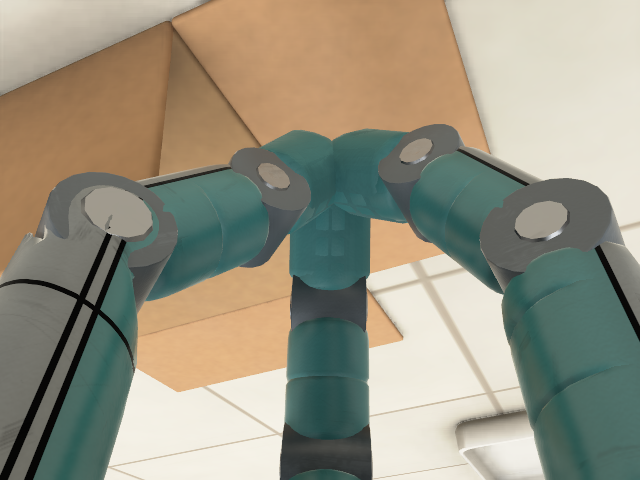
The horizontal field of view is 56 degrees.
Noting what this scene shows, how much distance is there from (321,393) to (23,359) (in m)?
0.070

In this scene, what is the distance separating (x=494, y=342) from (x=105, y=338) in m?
0.289

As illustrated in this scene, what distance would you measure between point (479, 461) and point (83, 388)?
18.36 inches

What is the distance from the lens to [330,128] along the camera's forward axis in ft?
0.632

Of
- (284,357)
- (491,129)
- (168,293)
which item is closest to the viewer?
(168,293)

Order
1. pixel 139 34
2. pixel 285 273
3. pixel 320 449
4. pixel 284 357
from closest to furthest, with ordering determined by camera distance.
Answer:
pixel 320 449 < pixel 139 34 < pixel 285 273 < pixel 284 357

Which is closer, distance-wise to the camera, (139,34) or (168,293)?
(168,293)

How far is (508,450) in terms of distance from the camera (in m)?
0.481

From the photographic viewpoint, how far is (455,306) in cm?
29.5

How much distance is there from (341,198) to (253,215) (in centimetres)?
3.0

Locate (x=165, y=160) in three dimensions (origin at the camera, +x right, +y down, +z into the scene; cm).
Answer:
(-5.1, -2.6, 20.1)

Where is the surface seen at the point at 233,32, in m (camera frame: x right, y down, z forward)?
(-0.023, -0.056, 0.163)

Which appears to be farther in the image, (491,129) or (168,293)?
(491,129)

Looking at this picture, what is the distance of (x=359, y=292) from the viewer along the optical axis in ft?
0.427

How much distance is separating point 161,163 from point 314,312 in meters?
0.098

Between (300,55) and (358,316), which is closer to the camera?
(358,316)

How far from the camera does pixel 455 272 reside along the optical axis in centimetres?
27.0

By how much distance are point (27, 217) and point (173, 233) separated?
2.97 inches

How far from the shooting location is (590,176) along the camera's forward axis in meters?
0.221

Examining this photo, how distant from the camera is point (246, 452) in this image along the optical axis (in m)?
0.462

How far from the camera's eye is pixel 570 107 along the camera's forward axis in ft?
0.636

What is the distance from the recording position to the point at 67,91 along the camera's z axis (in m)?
0.164

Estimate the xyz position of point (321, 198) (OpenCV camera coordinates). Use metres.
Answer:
(0.000, -0.008, 0.120)
